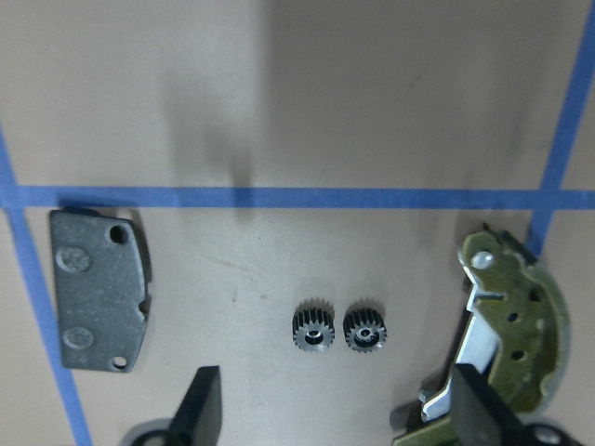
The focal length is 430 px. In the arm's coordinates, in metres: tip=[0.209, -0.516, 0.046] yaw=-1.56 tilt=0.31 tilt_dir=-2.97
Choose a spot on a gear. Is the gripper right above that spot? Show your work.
Gear: pixel (364, 327)
Going straight down, the gripper lands at: (318, 288)
Gap right in the picture ≈ 0.023 m
Gap up in the picture ≈ -0.018 m
Picture right, in the arm's axes = (cos(yaw), sin(yaw)) = (cos(-1.56), sin(-1.56)) = (0.011, -1.000)
Picture up, in the arm's axes = (-sin(yaw), cos(yaw)) = (1.000, 0.011)
Move = gap right · picture right + gap up · picture up = 0.023 · (0.011, -1.000) + (-0.018) · (1.000, 0.011) = (-0.018, -0.023) m
Target = tip + move = (0.209, -0.516) + (-0.018, -0.023) = (0.191, -0.539) m
Distance to move = √((-0.018)² + (-0.023)²) = 0.029 m
Lined up (within 0.02 m)? 0.029 ≥ 0.02, so no
